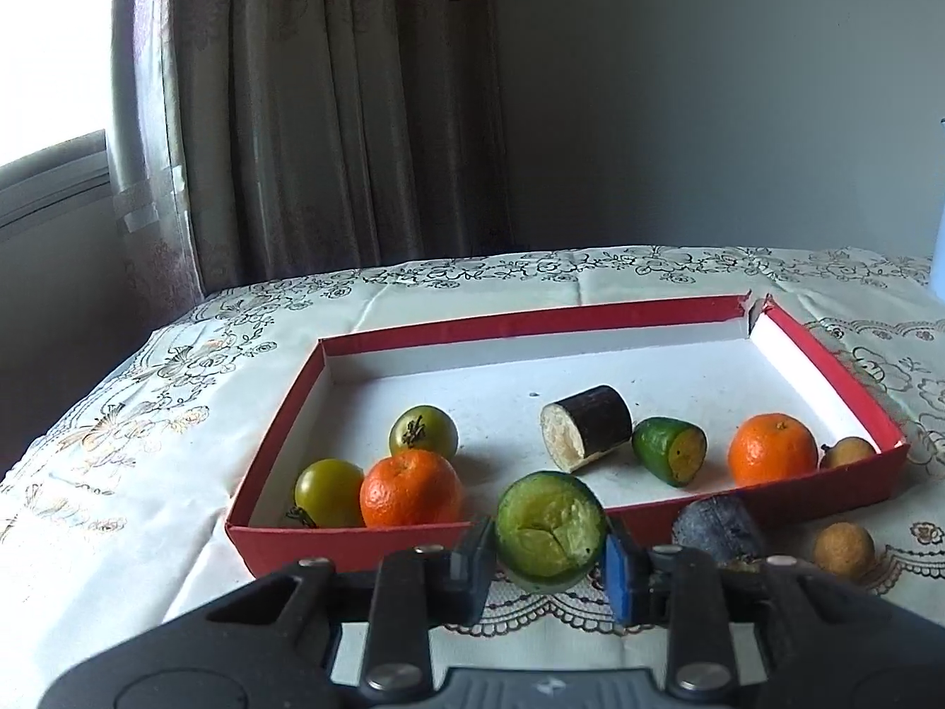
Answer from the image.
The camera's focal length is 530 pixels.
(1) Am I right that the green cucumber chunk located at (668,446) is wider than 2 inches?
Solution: nope
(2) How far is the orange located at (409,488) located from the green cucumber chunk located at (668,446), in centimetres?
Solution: 11.3 centimetres
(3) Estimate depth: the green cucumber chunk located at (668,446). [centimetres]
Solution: 23.1 centimetres
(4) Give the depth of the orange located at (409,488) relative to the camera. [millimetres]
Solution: 204 millimetres
